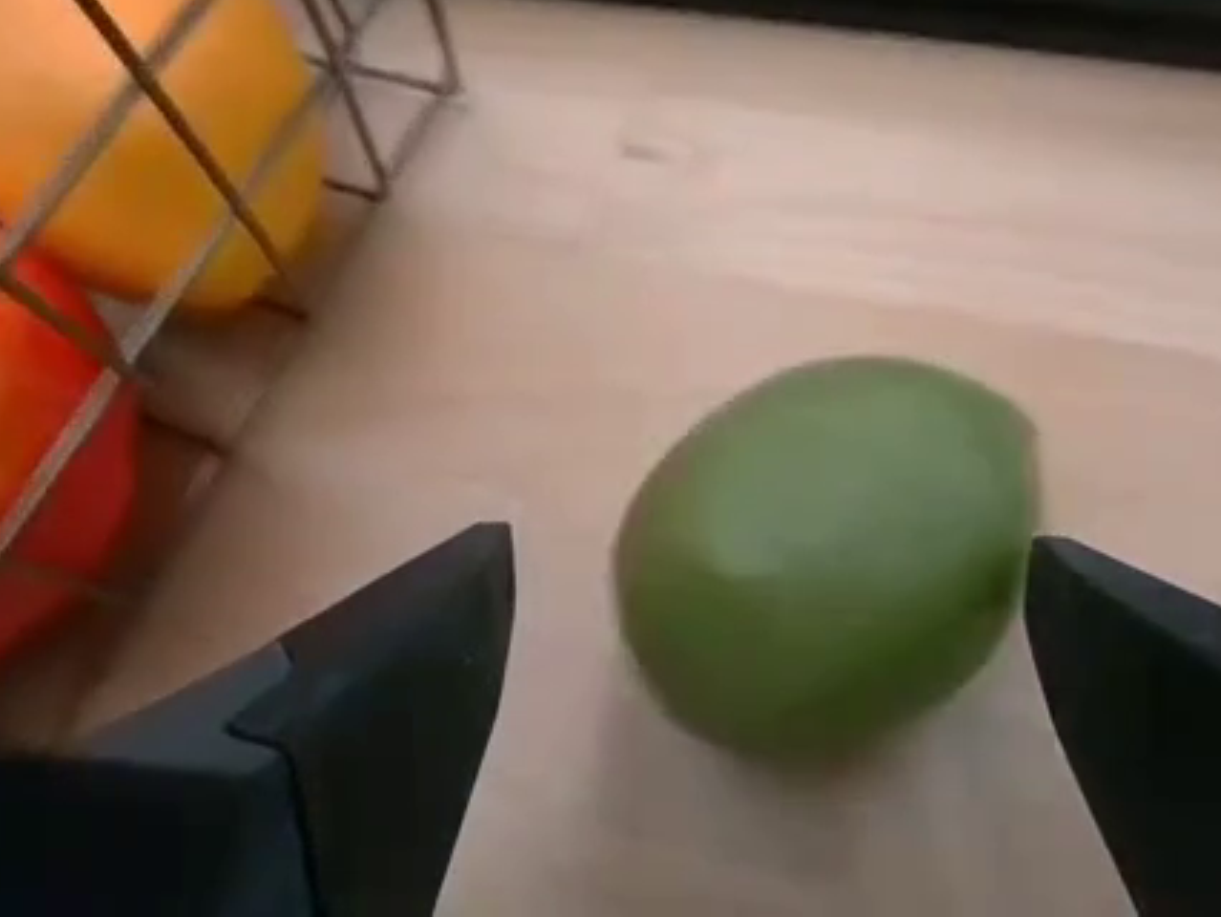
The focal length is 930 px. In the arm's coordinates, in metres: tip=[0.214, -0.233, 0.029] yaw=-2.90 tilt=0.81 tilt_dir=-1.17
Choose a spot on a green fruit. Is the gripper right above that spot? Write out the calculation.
Green fruit: at (829, 554)
Spot straight below the gripper: (783, 563)
Error right in the picture ≈ 0.005 m
Error up in the picture ≈ 0.001 m
Picture right, in the arm's axes = (cos(yaw), sin(yaw)) = (cos(-2.90), sin(-2.90)) = (-0.971, -0.239)
Picture up, in the arm's axes = (-sin(yaw), cos(yaw)) = (0.239, -0.971)
Move = error right × picture right + error up × picture up = 0.005 × (-0.971, -0.239) + 0.001 × (0.239, -0.971) = (-0.005, -0.002) m
Goal = tip + move = (0.214, -0.233) + (-0.005, -0.002) = (0.209, -0.235) m
Length of the move = √((-0.005)² + (-0.002)²) = 0.005 m
Lined up (within 0.02 m)? 0.005 < 0.02, so yes
